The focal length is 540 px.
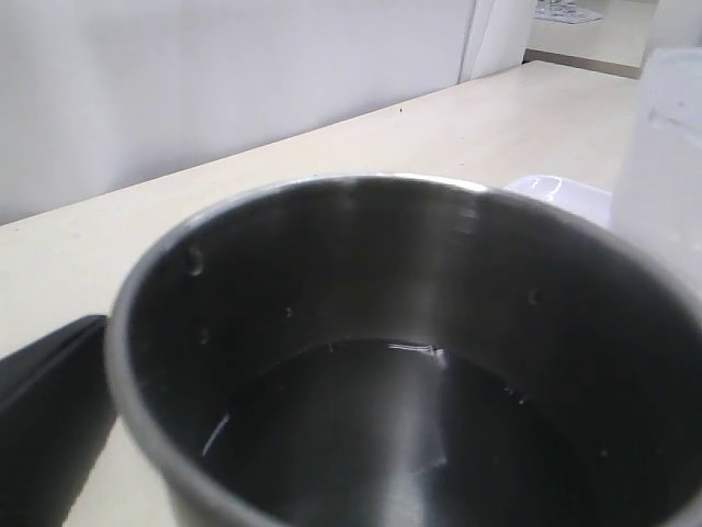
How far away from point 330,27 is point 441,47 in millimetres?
224

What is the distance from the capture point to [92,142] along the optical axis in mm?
409

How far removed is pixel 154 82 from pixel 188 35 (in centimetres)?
4.8

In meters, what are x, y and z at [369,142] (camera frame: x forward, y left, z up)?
(0.551, -0.020, 0.098)

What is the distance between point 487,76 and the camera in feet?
2.705

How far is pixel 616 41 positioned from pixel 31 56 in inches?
45.54

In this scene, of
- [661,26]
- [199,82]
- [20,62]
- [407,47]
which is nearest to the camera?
[20,62]

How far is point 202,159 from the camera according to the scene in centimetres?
49.2

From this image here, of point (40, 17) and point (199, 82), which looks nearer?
point (40, 17)

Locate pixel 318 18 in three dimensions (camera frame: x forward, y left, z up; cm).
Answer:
(53.4, 3.0, 21.7)

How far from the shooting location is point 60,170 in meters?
0.398

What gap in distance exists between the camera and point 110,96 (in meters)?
0.406

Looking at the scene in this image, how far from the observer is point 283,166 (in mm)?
487

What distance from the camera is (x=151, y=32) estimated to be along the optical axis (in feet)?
1.363

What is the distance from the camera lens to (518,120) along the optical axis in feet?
2.095

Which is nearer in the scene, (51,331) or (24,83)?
(51,331)

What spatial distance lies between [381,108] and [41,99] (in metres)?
0.390

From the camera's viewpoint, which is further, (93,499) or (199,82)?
(199,82)

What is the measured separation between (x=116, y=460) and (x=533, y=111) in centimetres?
60.9

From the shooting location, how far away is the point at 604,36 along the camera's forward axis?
1.209m

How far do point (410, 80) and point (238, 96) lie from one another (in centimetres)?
27.6

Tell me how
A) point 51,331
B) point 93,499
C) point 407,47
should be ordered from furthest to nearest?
1. point 407,47
2. point 51,331
3. point 93,499

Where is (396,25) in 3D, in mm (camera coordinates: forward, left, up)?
(632, -55, 248)
